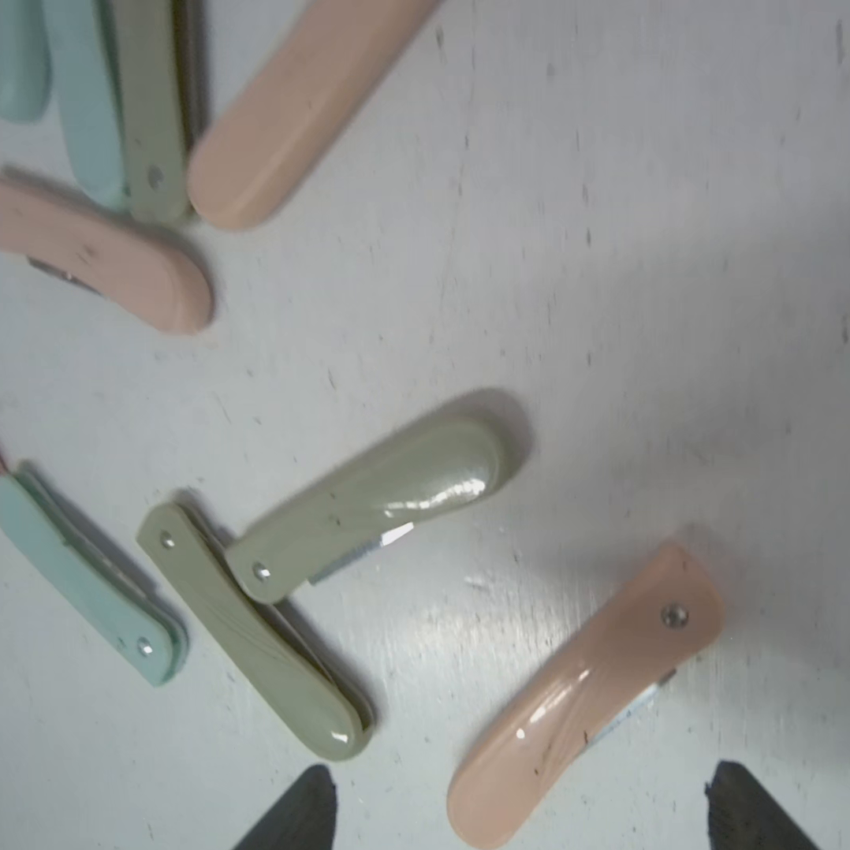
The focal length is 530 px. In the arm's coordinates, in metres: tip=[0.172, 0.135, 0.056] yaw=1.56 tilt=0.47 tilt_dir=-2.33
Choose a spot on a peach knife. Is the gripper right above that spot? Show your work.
Peach knife: pixel (586, 697)
Where the gripper would land: (549, 687)
Error right in the picture ≈ 0.009 m
Error up in the picture ≈ 0.000 m
Picture right, in the arm's axes = (cos(yaw), sin(yaw)) = (cos(1.56), sin(1.56)) = (0.011, 1.000)
Picture up, in the arm's axes = (-sin(yaw), cos(yaw)) = (-1.000, 0.011)
Move = error right · picture right + error up · picture up = 0.009 · (0.011, 1.000) + 0.000 · (-1.000, 0.011) = (0.000, 0.009) m
New position = tip + move = (0.172, 0.135) + (0.000, 0.009) = (0.172, 0.144) m
Distance to move = √(0.000² + 0.009²) = 0.009 m
Lined up (within 0.02 m)? 0.009 < 0.02, so yes
